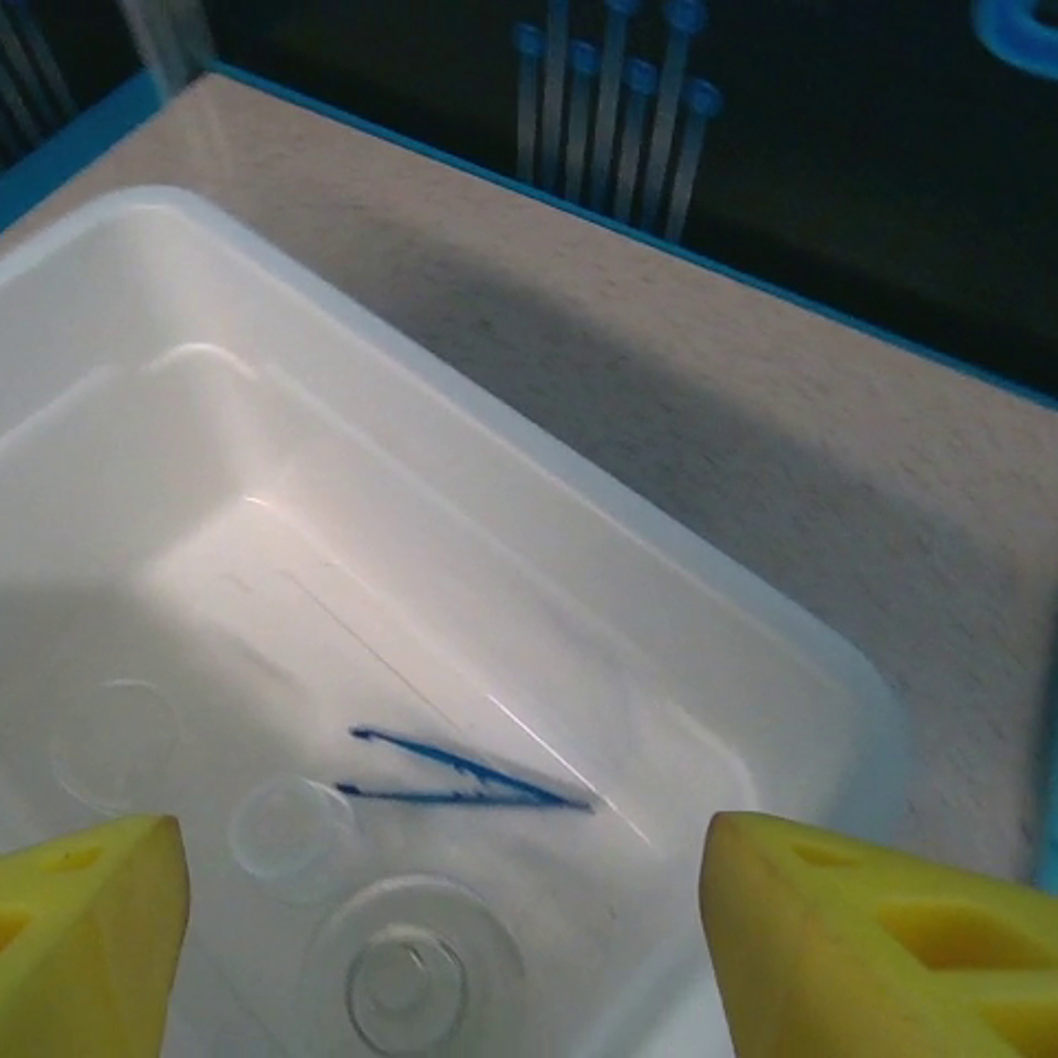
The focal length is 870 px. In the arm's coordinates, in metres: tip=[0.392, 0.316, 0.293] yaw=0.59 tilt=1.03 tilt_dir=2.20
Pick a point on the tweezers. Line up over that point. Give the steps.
Tweezers: at (527, 794)
Spot straight below the gripper: (493, 1017)
Offset right in the image: about 0.018 m
Offset up in the image: about 0.083 m
Image right, in the arm's axes = (cos(yaw), sin(yaw)) = (cos(0.59), sin(0.59)) = (0.831, 0.556)
Image up, in the arm's axes = (-sin(yaw), cos(yaw)) = (-0.556, 0.831)
Move = offset right * image right + offset up * image up = 0.018 * (0.831, 0.556) + 0.083 * (-0.556, 0.831) = (-0.031, 0.079) m
Target = tip + move = (0.392, 0.316) + (-0.031, 0.079) = (0.361, 0.395) m
Length of the move = sqrt((-0.031)^2 + 0.079^2) = 0.085 m
Lined up before moving (within 0.02 m)? 0.085 >= 0.02, so no
